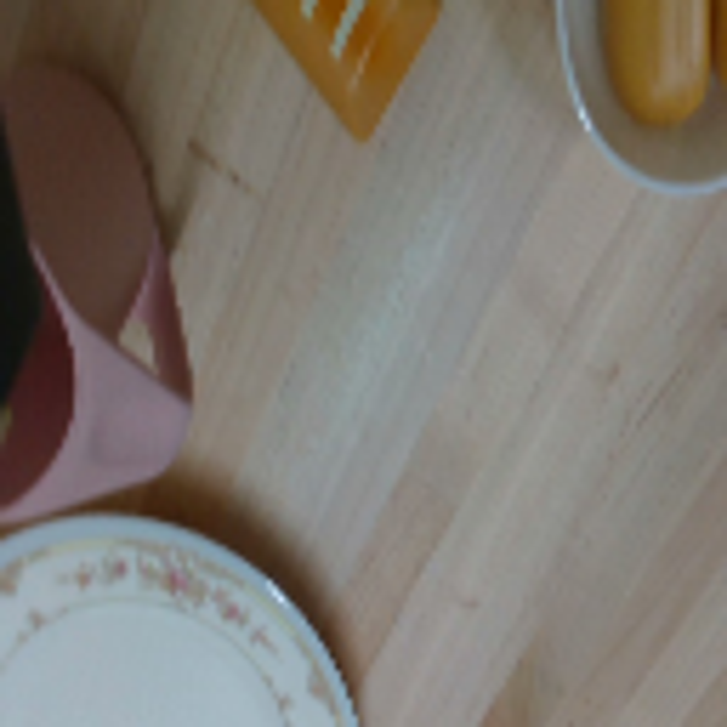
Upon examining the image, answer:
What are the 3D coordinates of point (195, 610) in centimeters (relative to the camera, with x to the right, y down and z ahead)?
(-8.2, 9.0, 34.1)

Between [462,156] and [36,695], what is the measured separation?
28.6cm

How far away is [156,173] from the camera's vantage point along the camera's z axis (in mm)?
293

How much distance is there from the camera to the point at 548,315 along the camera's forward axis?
1.028ft

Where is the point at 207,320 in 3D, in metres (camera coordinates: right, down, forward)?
(-0.070, -0.014, 0.313)

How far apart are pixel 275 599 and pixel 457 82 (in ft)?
0.630

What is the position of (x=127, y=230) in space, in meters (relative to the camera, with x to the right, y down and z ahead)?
(-0.084, -0.035, 0.252)

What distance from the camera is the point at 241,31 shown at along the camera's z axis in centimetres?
27.6

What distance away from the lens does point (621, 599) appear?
0.357 metres

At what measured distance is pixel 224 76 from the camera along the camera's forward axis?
0.926ft

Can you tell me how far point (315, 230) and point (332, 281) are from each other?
0.74 inches

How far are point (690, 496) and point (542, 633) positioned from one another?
8.9 centimetres

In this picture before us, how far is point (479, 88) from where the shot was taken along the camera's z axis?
0.285m

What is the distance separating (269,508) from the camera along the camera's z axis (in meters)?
0.340

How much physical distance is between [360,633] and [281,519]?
6.4 cm

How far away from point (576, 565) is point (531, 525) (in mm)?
29

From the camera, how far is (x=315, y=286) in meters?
0.310

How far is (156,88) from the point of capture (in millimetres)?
283
